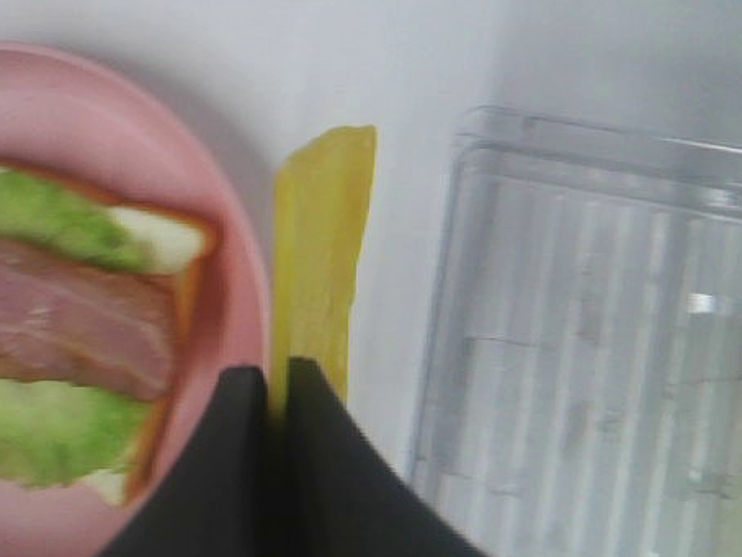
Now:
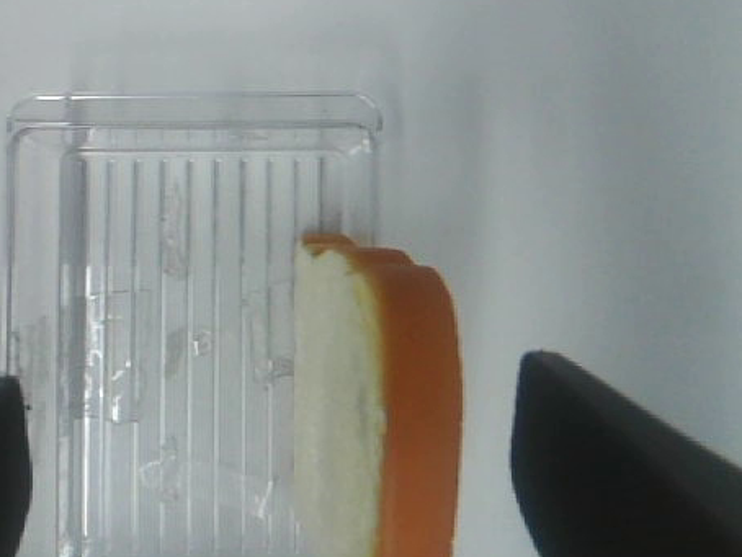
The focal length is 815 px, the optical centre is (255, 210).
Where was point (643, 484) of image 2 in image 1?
on the gripper
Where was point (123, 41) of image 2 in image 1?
[578, 56]
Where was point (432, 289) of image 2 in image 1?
out of view
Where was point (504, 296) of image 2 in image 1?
out of view
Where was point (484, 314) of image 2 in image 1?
out of view
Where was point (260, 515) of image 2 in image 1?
out of view
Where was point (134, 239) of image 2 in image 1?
[541, 287]
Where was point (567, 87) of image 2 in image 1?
out of view
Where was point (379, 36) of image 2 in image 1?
out of view
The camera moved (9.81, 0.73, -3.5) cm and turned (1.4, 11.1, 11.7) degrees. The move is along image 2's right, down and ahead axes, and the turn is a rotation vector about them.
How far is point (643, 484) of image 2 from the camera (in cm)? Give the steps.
In image 1: it moves with the camera, so can't triangulate
Estimated depth: about 8.5 cm
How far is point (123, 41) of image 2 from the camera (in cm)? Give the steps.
In image 1: (578, 56)
Lens distortion: small
With the camera's turn undone = (578, 56) rotated by (-1.4, -11.1, -11.7) degrees = (373, 41)
Shift in x = 373 - 123 = 250 px
Pixels from centre = 373 - 255 = 118 px
Depth = (focal length * move right - pixels from centre * move ahead) / shift = (815 * 9.81 - 118 * (-3.5)) / 250 = (7995.15 - (-413)) / 250 = 8408.15 / 250 = 33.6 cm
